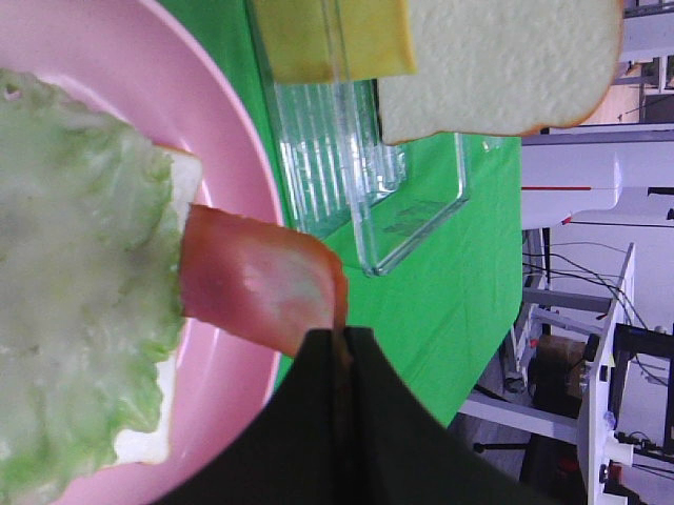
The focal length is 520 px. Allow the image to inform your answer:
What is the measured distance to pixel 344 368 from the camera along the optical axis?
0.326 feet

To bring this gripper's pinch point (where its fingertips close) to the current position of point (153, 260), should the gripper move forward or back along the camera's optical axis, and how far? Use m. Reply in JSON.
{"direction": "forward", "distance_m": 0.044}

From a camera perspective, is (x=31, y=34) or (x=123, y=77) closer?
(x=31, y=34)

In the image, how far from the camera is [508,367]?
3.200m

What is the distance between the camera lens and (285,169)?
0.848 feet

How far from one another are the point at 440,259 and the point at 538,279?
304.6 centimetres

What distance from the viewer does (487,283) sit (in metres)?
0.541

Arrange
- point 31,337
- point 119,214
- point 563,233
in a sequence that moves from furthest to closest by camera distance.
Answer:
point 563,233 > point 119,214 > point 31,337

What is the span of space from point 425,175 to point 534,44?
13.9 cm

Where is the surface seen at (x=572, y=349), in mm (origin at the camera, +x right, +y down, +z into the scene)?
(1591, 808, 3513)

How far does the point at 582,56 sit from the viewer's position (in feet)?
0.862

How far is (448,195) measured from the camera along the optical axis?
33.8 cm

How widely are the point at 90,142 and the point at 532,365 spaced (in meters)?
3.684

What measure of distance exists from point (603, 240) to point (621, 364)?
5.064ft

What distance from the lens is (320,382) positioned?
0.091 m

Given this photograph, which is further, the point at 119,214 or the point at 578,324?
the point at 578,324

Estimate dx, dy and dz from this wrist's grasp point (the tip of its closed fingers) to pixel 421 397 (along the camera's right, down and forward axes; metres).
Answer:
(0.070, 0.104, 0.300)

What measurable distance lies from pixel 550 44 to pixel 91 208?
0.233 metres

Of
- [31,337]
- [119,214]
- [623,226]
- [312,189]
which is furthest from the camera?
[623,226]

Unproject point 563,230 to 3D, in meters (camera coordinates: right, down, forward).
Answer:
(1.432, 0.009, 3.271)

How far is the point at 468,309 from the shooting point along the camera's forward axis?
1.643 ft

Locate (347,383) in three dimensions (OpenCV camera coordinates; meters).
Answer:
(0.002, 0.029, 0.098)

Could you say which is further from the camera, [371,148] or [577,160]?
[577,160]

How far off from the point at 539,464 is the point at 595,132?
4.781 feet

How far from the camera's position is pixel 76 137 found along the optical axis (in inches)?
5.58

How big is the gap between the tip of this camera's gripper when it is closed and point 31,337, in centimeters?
7.7

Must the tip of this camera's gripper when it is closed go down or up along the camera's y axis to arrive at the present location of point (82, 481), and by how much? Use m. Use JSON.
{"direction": "down", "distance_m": 0.052}
